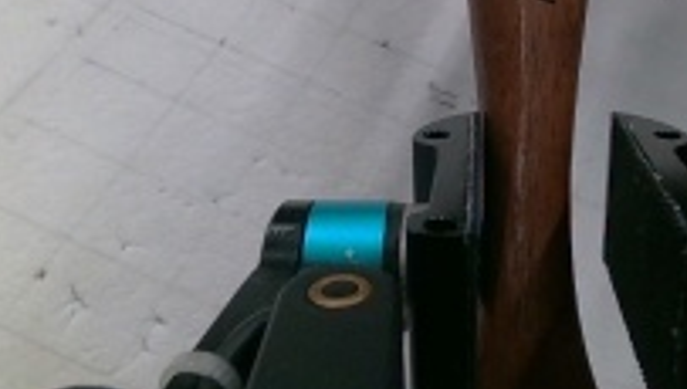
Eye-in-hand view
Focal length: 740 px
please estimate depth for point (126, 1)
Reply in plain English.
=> About 193 mm.
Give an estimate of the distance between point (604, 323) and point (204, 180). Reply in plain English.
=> 93 mm or so.
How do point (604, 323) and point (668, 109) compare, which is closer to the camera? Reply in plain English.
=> Point (604, 323), by the look of it.
